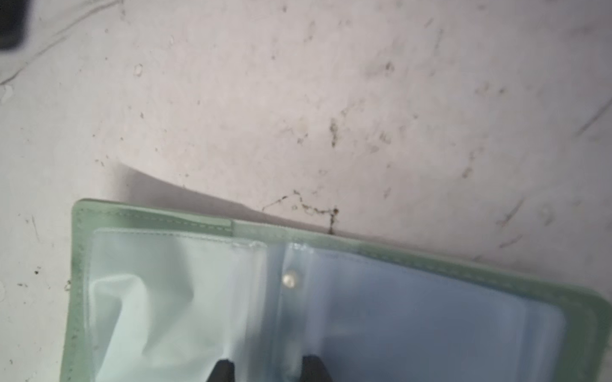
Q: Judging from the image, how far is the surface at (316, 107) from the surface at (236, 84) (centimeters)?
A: 2.9cm
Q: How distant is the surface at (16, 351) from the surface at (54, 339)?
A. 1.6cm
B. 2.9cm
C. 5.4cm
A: B
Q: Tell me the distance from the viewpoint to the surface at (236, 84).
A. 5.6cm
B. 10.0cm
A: B
